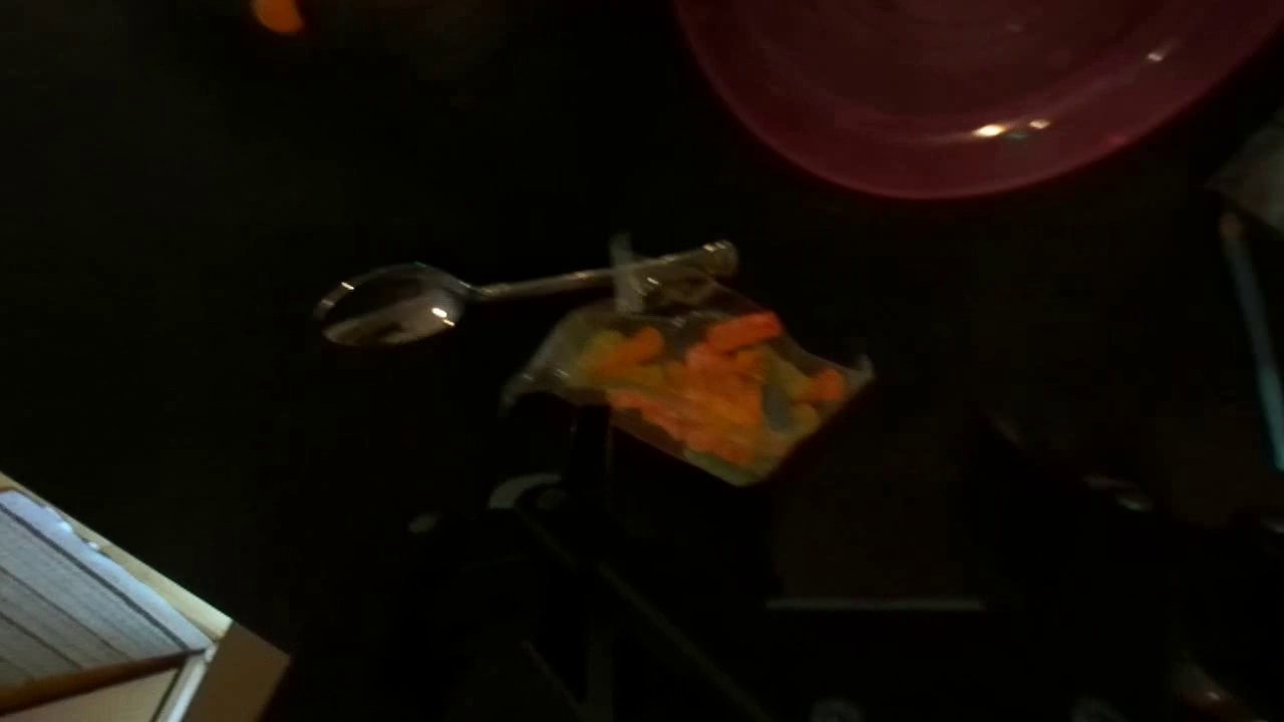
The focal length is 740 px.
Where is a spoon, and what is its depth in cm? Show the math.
Pixel: (394, 304)
Edge pixels: (314, 316), (737, 256)
Size in the image = sqrt((737 - 314)^2 + (316 - 256)^2) = 427 px
Real size ≈ 16.1 cm
Distance from the camera = focal length * real size / size in the image = 740 * 16.1 / 427 = 27.9 cm
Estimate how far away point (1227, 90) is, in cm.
23.5
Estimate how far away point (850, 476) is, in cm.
35.5
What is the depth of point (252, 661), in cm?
114.1
